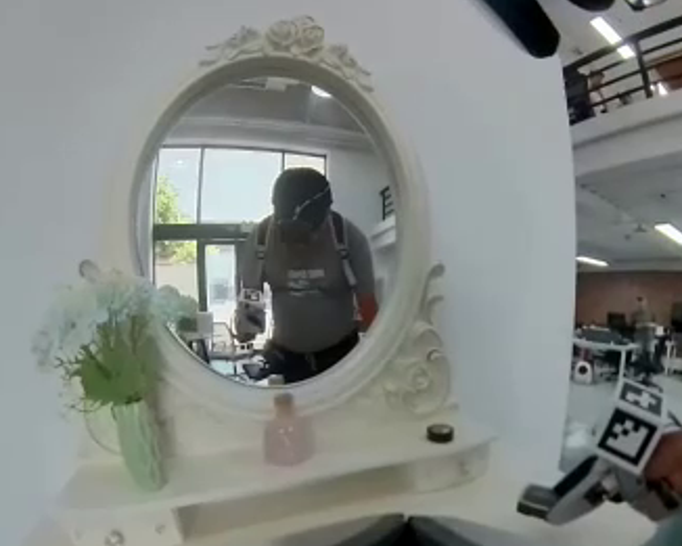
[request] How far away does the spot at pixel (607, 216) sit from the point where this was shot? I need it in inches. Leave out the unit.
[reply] 138.1
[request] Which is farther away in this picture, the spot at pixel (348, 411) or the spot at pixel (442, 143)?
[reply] spot at pixel (442, 143)
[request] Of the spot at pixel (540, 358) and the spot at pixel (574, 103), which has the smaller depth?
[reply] spot at pixel (540, 358)
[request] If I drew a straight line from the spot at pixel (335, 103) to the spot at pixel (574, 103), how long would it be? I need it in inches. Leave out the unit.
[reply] 143.1
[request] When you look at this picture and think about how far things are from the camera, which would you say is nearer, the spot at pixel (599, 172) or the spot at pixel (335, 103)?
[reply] spot at pixel (335, 103)
